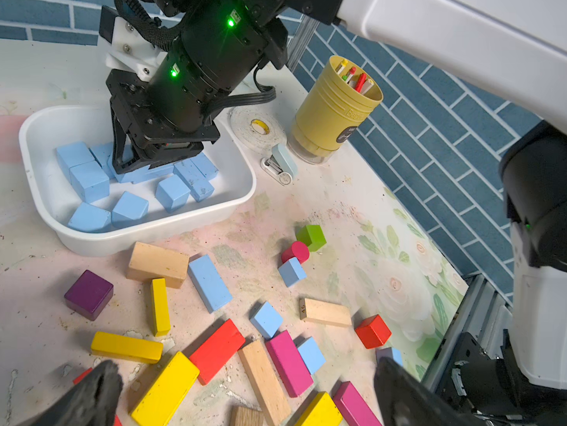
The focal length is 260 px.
Please say whether the pale stapler-like gadget lies to the right of the robot's hand. Write 1 for yes and 0 for no. 1
How much do the fingers need to go left or right to get in line with the white bin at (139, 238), in metres? 0.112 left
How far apart are the fingertips and the purple cube, in metres? 0.203
Could you estimate how far the white bin is from the camera, in metres? 0.278
